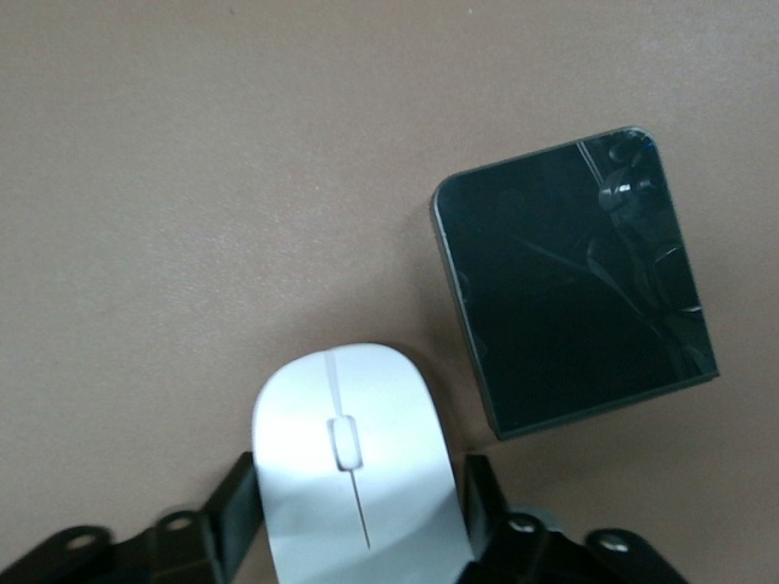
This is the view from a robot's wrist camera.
| breadth of the black phone at pixel (573, 286) | 7.2 cm |
| real distance the black phone at pixel (573, 286) to the white mouse at pixel (346, 461) | 8.5 cm |
